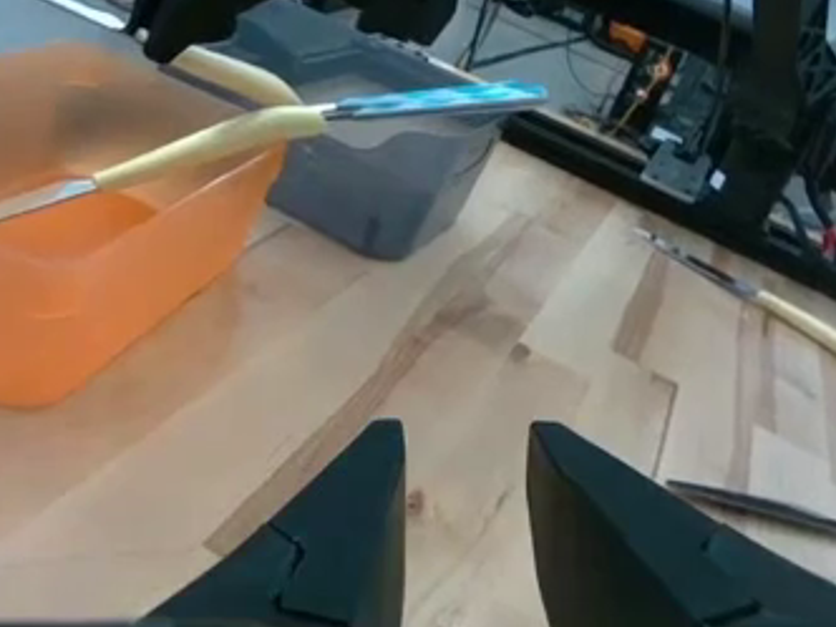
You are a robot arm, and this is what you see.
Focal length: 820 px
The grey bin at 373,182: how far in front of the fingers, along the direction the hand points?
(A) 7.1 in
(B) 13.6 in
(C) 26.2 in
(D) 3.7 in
(B)
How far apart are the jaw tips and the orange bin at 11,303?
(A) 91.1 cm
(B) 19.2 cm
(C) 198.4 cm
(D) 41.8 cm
(B)
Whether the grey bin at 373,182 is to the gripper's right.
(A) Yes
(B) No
(B)
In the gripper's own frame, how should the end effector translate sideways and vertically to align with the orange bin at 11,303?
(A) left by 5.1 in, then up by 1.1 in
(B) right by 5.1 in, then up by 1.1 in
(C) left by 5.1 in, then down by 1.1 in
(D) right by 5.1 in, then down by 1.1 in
(C)
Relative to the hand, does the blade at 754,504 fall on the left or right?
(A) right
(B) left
(A)
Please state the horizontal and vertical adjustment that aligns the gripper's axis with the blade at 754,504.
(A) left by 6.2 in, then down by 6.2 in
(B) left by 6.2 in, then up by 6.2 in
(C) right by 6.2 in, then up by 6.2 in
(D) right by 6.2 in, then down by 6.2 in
(D)
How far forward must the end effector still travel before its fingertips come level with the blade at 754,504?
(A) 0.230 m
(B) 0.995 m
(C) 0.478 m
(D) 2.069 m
(A)
